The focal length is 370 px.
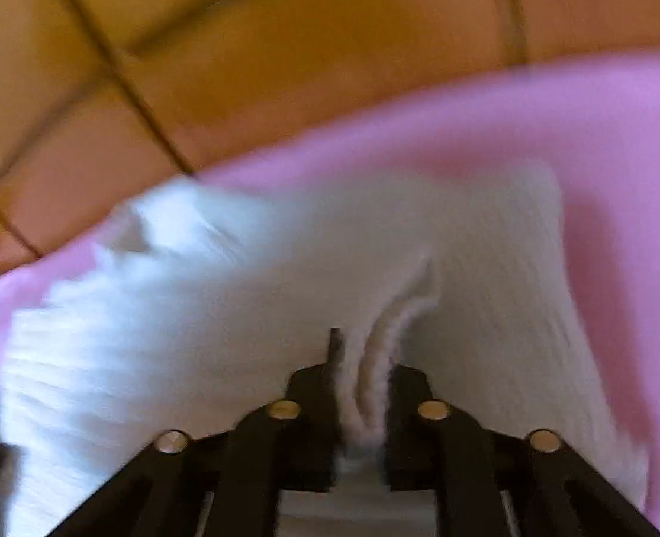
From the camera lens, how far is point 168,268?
24.0 cm

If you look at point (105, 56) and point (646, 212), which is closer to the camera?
point (646, 212)

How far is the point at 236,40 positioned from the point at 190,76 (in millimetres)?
58

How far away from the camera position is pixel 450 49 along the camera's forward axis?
0.912 feet

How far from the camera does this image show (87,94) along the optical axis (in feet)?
0.957

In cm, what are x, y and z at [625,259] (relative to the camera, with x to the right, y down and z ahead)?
(14.7, -0.2, 13.7)

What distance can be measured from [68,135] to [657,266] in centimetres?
53.7

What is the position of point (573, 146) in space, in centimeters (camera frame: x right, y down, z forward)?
(16.5, -8.2, 19.6)

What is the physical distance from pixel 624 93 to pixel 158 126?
454 millimetres

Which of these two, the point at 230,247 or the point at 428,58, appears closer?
the point at 230,247

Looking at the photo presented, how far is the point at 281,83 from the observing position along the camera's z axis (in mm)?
308

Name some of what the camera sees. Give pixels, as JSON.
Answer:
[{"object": "sweater", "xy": [211, 299]}]

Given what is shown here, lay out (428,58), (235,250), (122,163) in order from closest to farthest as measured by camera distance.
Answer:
(235,250) < (428,58) < (122,163)

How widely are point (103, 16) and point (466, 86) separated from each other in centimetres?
36.0

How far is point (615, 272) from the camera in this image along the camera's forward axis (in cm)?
13.6

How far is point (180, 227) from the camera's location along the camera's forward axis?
0.829ft

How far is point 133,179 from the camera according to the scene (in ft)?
1.251

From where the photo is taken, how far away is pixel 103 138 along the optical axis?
0.335m
